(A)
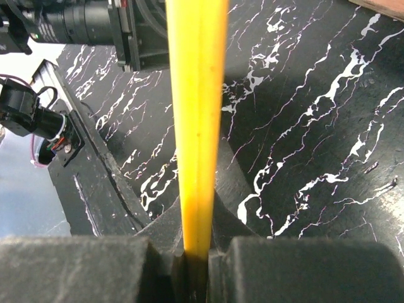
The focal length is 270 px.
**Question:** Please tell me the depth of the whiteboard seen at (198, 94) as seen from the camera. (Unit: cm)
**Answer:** 4.9

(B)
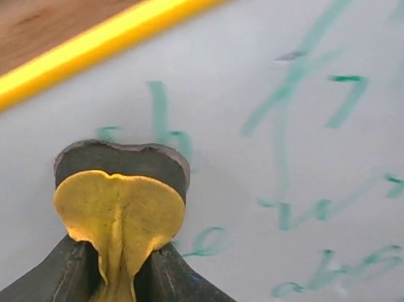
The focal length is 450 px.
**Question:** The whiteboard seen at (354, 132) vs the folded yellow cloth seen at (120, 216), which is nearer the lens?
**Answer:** folded yellow cloth

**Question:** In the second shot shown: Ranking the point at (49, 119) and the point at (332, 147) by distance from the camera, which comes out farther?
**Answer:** point at (332, 147)

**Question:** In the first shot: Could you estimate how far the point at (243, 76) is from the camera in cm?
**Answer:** 38.1

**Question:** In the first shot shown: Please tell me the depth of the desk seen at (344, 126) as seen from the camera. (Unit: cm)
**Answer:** 28.4

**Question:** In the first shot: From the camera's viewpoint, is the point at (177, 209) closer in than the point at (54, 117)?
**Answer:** yes

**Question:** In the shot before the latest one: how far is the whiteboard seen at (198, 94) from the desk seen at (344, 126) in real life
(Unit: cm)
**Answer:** 27.9

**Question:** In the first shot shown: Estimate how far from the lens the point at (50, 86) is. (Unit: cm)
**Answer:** 68.4

